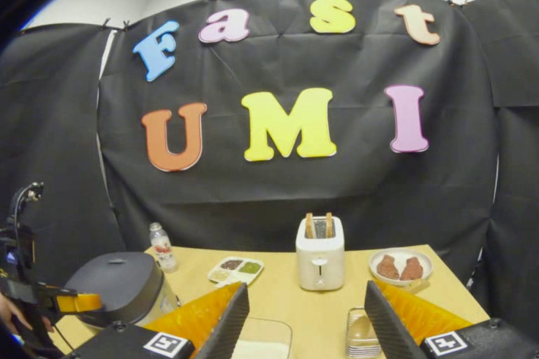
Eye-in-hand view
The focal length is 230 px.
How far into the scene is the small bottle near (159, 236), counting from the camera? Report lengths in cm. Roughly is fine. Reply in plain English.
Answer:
The small bottle near (159, 236) sits 64 cm from the camera.
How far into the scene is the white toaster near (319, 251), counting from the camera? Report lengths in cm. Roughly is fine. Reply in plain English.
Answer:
The white toaster near (319, 251) sits 56 cm from the camera.
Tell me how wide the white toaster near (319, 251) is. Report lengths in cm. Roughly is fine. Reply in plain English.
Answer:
The white toaster near (319, 251) has a width of 12 cm.
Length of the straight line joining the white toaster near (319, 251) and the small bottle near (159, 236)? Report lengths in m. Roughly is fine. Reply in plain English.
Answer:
Measured in 3D, the distance from the white toaster near (319, 251) to the small bottle near (159, 236) is 0.50 m.
